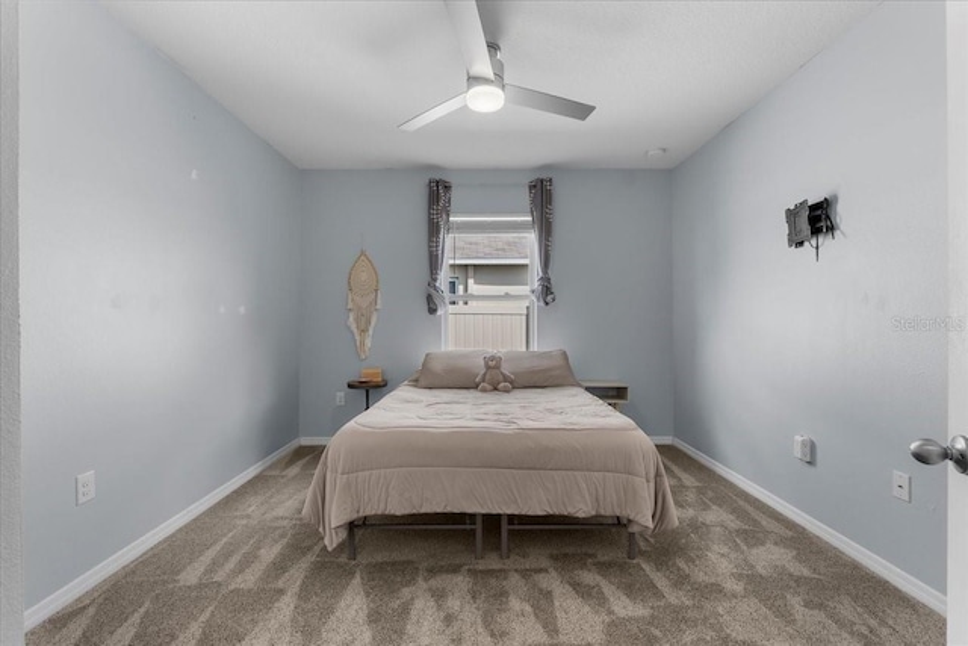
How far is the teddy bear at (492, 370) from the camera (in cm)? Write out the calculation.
Edge pixels: (494, 354), (494, 391)
True span ≈ 28.2 cm
Span in pixels = 391 - 354 = 37 px
Focal length ≈ 450 px
Depth = focal length × true span / span in pixels = 450 × 28.2 / 37 = 343.0 cm
